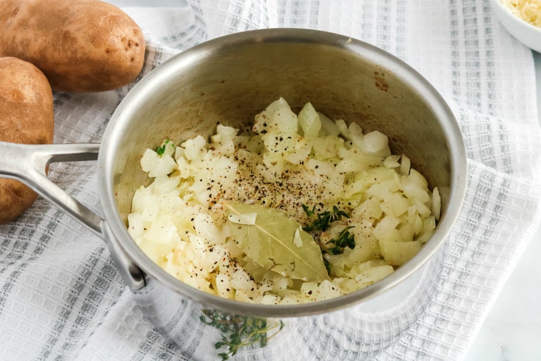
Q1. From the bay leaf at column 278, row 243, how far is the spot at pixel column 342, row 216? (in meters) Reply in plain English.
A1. 0.044 m or so.

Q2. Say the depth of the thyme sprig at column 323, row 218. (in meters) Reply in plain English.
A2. The thyme sprig at column 323, row 218 sits about 0.480 m away.

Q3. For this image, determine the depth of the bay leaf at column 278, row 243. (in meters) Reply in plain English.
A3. Depth: 0.466 m.

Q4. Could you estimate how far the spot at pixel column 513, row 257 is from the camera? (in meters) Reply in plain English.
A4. Roughly 0.502 m.

